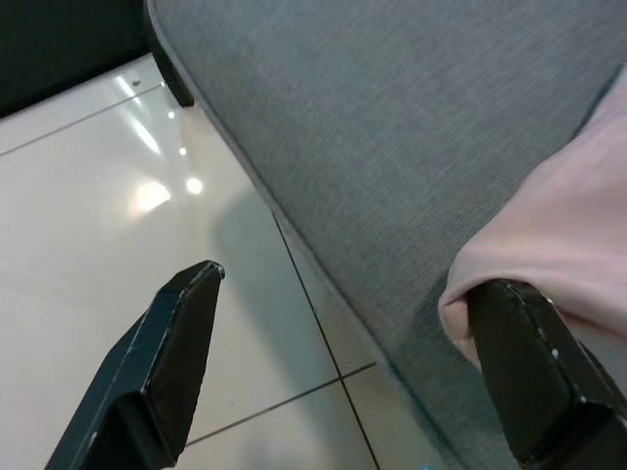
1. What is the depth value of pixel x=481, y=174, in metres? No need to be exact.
The depth is 0.17 metres.
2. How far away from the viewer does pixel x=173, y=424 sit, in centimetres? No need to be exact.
8 centimetres.
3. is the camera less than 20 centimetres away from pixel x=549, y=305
yes
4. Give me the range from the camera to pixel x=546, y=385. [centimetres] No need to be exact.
Roughly 7 centimetres.
